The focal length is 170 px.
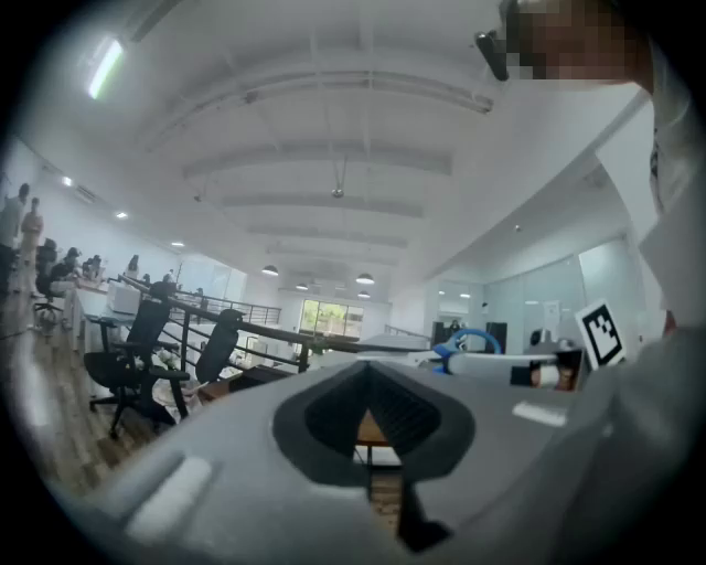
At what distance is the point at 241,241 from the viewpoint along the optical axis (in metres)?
5.04

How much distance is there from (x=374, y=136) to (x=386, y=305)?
20.814 feet

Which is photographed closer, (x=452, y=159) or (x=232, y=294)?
(x=452, y=159)

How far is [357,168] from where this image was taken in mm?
2700

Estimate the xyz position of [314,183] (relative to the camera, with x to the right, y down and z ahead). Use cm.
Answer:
(-101.7, -203.9, 319.2)

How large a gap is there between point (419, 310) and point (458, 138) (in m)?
3.54

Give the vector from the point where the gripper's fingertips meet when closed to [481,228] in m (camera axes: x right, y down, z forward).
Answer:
(1.250, -0.589, 1.403)

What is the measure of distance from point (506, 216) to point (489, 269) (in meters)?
3.04

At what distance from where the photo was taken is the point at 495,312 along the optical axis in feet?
10.73

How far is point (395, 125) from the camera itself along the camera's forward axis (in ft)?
5.90

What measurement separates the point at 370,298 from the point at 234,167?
635.9cm

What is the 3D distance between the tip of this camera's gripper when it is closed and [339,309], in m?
7.66

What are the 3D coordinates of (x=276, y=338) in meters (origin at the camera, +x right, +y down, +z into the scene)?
(-0.695, 0.475, 1.213)

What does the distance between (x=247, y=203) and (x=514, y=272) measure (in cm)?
666.9

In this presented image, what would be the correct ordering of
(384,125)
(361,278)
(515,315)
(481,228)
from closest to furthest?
(481,228) < (384,125) < (515,315) < (361,278)

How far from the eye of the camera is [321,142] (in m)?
2.19

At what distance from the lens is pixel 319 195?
11.815 ft

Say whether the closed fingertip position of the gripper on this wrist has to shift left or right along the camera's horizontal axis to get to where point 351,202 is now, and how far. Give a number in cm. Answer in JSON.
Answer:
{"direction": "left", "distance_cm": 27.5}

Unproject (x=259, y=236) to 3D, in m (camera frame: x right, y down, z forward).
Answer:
(-3.773, -1.569, 5.448)

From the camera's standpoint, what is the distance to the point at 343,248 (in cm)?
594.3

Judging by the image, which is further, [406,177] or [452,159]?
[406,177]

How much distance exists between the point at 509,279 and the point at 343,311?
248.54 inches

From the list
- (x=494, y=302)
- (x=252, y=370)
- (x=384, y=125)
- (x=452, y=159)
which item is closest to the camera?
(x=252, y=370)

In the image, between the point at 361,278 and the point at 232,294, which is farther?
the point at 232,294

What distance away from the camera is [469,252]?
194.6 centimetres

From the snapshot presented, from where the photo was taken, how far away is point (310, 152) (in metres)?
2.30

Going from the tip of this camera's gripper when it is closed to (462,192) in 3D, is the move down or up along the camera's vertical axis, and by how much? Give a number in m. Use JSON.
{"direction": "up", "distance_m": 1.246}
